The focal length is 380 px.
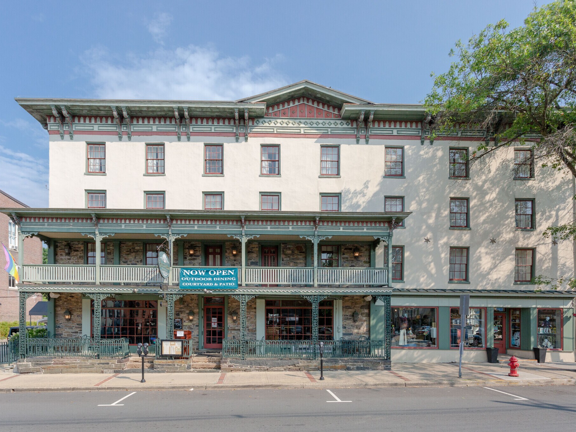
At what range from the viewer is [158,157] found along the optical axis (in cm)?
1989

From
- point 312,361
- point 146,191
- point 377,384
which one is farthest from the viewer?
point 146,191

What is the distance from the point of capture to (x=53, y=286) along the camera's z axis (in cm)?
1671

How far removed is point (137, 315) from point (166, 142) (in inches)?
349

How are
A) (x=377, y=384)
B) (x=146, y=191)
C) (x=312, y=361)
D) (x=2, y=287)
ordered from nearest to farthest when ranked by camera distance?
(x=377, y=384)
(x=312, y=361)
(x=146, y=191)
(x=2, y=287)

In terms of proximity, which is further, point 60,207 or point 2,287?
point 2,287

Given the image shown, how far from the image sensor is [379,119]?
19995 millimetres

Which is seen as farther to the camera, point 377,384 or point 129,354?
point 129,354

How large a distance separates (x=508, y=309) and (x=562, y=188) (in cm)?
702

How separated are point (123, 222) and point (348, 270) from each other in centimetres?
1039

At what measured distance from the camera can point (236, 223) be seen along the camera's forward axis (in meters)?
17.4

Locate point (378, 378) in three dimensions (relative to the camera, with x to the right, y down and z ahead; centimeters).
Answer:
(354, 632, 1482)

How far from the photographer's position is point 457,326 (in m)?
19.1

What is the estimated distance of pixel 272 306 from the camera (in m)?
19.3

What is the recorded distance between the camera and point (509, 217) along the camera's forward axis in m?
19.8

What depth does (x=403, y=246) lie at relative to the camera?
19.6 m

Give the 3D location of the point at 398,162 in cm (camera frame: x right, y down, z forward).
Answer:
(588, -284, 2012)

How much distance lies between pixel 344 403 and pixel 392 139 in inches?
531

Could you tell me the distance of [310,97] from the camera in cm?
2023

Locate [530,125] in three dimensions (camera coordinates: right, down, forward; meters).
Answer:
(10.79, -4.02, 16.76)

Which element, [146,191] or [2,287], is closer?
[146,191]

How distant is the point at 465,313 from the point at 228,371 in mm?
9886

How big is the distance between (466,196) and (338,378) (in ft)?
38.2
